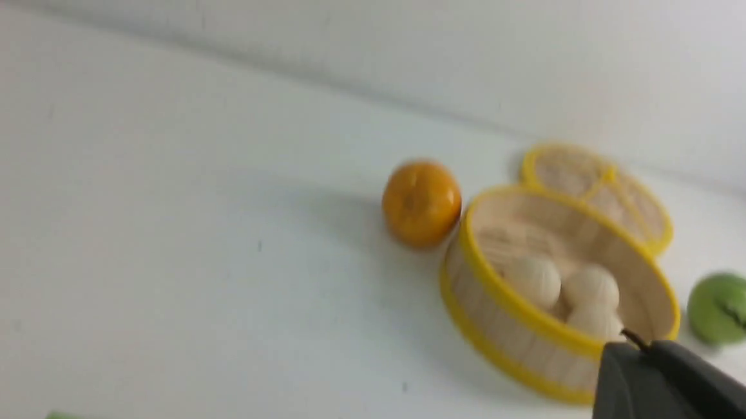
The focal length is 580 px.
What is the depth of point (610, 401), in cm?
10.7
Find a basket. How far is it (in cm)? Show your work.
Position in the image: (562, 168)
Edge pixels: (530, 151), (672, 231)
Apparent size = √((672 − 530)² + (231 − 151)²) = 163 px
True size ≈ 22.3 cm
Distance = focal length × true size ÷ apparent size = 580 × 22.3 ÷ 163 = 79.3 cm
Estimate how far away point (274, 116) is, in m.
0.717
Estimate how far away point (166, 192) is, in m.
0.542
